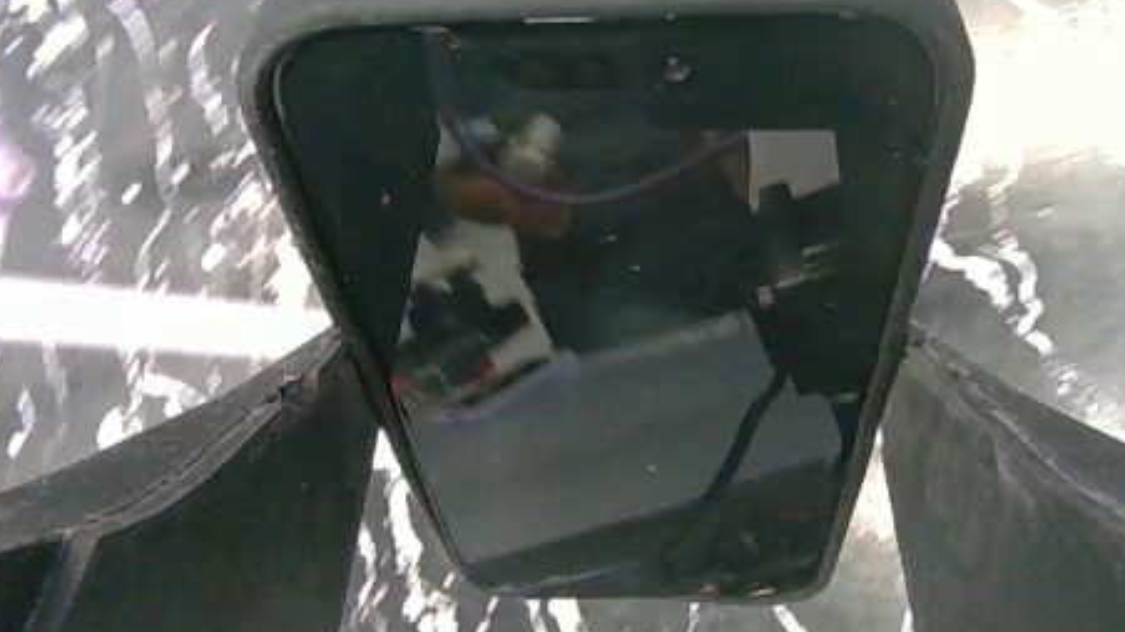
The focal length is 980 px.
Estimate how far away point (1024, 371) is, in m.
0.274
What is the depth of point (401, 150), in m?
0.101
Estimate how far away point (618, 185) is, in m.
0.105
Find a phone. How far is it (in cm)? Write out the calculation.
Pixel: (611, 230)
Endpoints: (309, 267), (924, 267)
Apparent size = 924 - 309 = 615 px
True size ~ 7.3 cm
Depth = focal length * true size / apparent size = 980 * 7.3 / 615 = 11.6 cm
